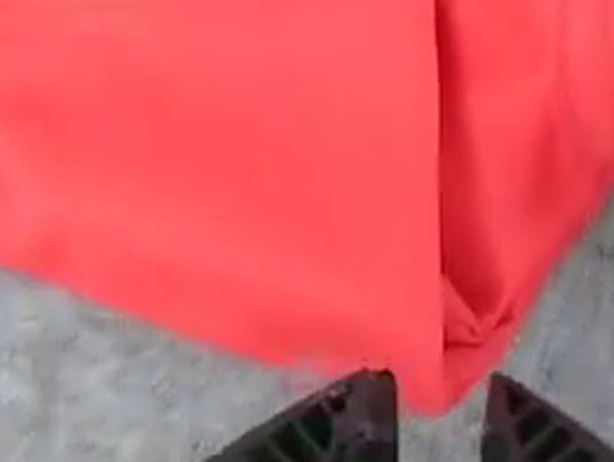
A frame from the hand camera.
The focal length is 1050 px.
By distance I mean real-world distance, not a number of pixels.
Q1. I want to know how far the spot at pixel (118, 116) is from the spot at pixel (31, 383). Tell me briefly.
A1. Straight line: 6.4 centimetres.

Q2. Pick the nearer of the spot at pixel (254, 273) and the spot at pixel (423, 439). Answer in a sentence.
A2. The spot at pixel (254, 273) is closer to the camera.

Q3. What distance is there between the spot at pixel (237, 275) and the spot at pixel (273, 294)? Tell me briefly.
A3. Approximately 0.7 centimetres.

Q4. Next: depth of the spot at pixel (587, 343) minus depth of the spot at pixel (273, 294). Tell me briefly.
A4. 3.5 centimetres more distance.

Q5. From the camera, how far is the spot at pixel (31, 383)? Tell me briefly.
A5. About 22.2 centimetres.

Q6. Guess how far the spot at pixel (237, 275) is from the lens. Tell me briefly.
A6. Depth: 18.6 centimetres.

